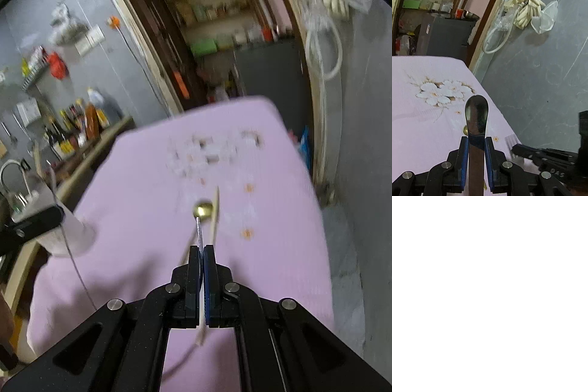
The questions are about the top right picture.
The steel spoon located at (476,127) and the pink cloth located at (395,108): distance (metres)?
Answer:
0.227
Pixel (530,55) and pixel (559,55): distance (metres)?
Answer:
0.202
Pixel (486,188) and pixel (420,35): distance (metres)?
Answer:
1.565
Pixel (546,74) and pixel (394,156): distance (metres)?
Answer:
0.773
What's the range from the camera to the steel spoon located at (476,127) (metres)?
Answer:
0.125
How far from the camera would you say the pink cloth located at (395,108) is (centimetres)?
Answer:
23.2
